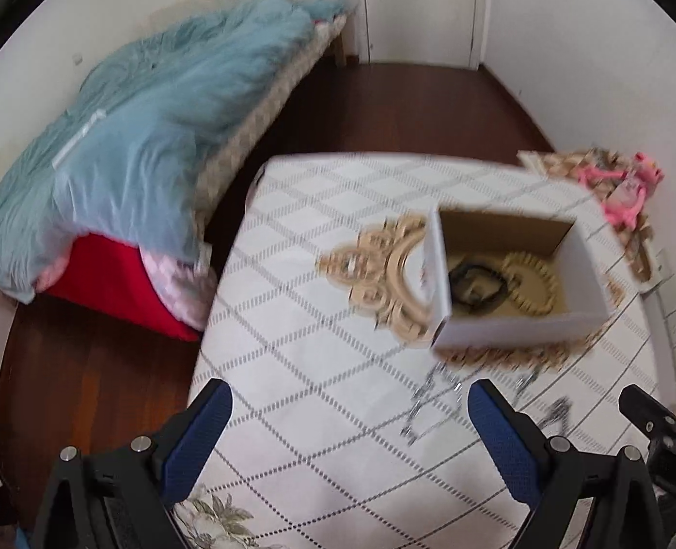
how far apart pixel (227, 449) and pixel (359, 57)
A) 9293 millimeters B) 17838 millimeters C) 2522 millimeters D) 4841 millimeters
C)
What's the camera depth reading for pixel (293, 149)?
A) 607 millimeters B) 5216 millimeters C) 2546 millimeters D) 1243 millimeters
D)
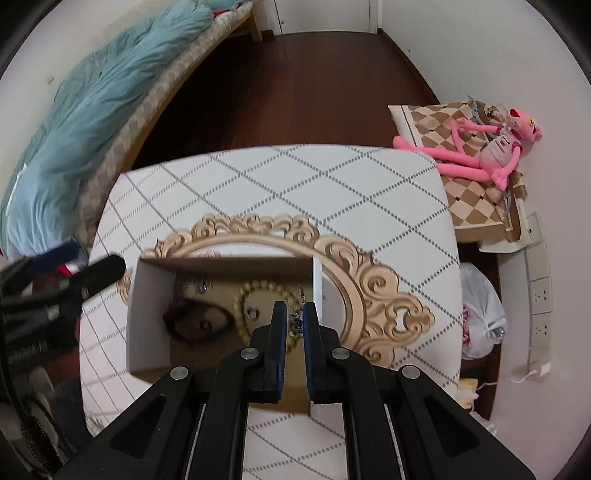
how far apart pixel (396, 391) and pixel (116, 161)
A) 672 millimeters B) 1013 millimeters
A)
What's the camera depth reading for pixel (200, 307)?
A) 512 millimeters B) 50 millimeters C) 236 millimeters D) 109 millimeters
C)
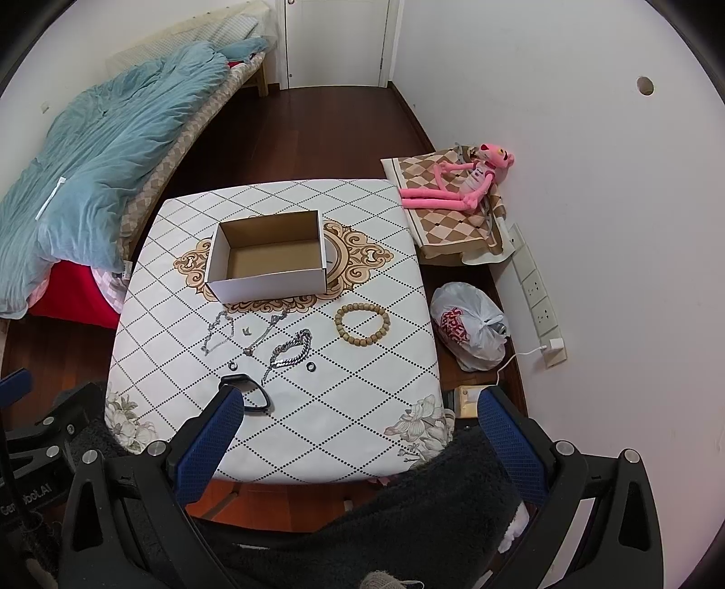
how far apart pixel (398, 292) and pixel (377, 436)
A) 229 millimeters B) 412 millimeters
A)
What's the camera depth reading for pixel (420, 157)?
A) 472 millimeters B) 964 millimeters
B)
